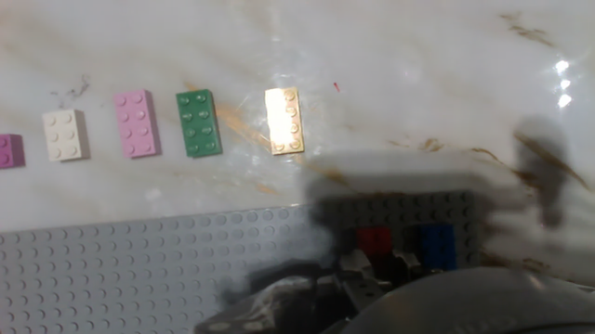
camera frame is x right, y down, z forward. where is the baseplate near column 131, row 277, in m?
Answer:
-0.088, 0.055, 0.216
